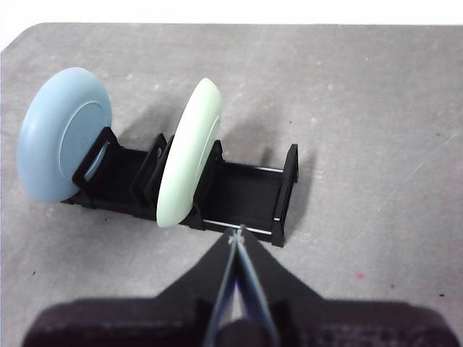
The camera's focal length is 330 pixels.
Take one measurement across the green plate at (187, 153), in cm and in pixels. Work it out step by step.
True size ≈ 17.9 cm
Edge pixels: (164, 227), (213, 83)
Size in the image = √((213 - 164)² + (227 - 83)²) = 152 px
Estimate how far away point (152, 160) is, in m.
0.466
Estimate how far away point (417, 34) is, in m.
0.640
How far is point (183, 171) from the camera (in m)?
0.336
